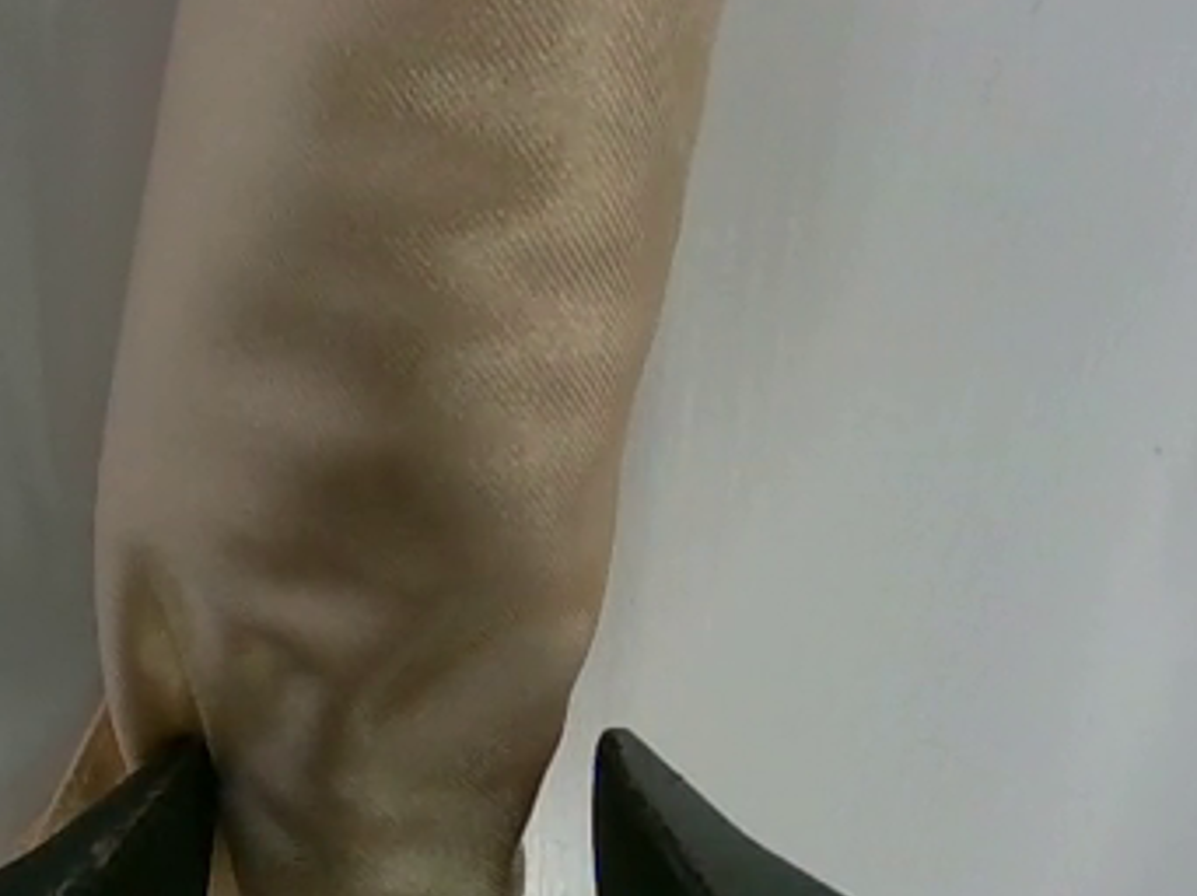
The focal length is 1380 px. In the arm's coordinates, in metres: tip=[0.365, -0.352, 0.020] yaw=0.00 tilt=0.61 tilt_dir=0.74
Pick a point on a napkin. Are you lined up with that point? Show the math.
Napkin: pixel (414, 337)
Where the gripper would land if it went straight down: (382, 723)
Offset right in the image: about -0.002 m
Offset up in the image: about 0.047 m
Image right, in the arm's axes = (cos(yaw), sin(yaw)) = (cos(0.00), sin(0.00)) = (1.000, 0.000)
Image up, in the arm's axes = (-sin(yaw), cos(yaw)) = (0.000, 1.000)
Move = offset right * image right + offset up * image up = -0.002 * (1.000, 0.000) + 0.047 * (0.000, 1.000) = (-0.002, 0.047) m
Target = tip + move = (0.365, -0.352) + (-0.002, 0.047) = (0.363, -0.305) m
Length of the move = sqrt((-0.002)^2 + 0.047^2) = 0.047 m
Lined up (within 0.02 m)? 0.047 >= 0.02, so no
